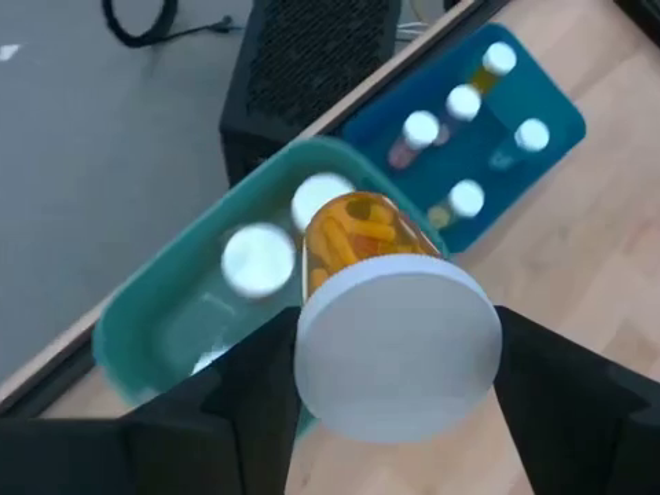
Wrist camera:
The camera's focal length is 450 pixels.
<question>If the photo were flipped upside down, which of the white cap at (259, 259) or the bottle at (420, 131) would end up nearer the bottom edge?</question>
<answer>The bottle.</answer>
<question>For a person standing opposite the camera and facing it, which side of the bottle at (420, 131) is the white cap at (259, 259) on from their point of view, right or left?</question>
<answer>Right.</answer>
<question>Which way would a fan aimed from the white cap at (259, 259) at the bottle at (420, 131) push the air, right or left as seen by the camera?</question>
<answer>Right.</answer>
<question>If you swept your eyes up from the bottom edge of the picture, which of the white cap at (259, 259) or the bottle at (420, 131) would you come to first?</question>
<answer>The white cap.</answer>
